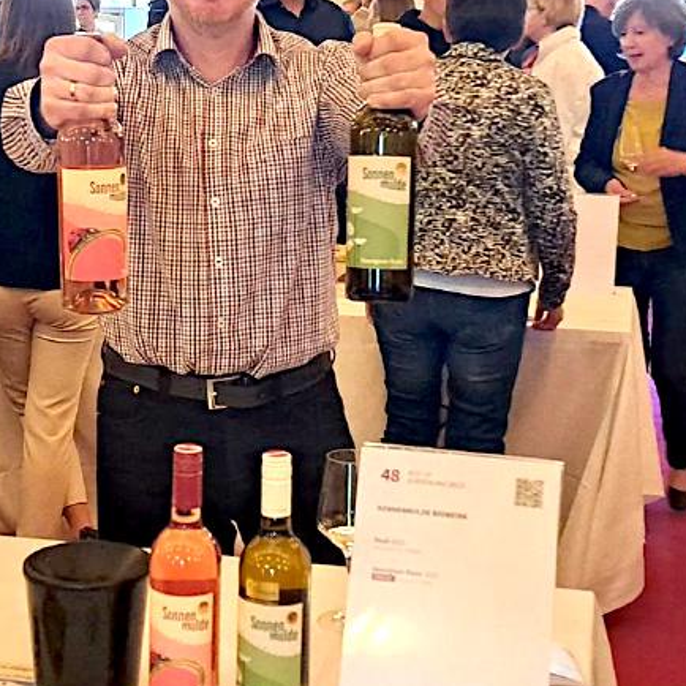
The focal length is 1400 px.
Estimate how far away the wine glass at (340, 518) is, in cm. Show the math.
Edges: (353, 449), (347, 571)
Actual size ≈ 14.0 cm
Size in the image = √((353 - 347)² + (571 - 449)²) = 122 px
Distance = focal length · actual size / size in the image = 1400 · 14.0 / 122 = 160.7 cm
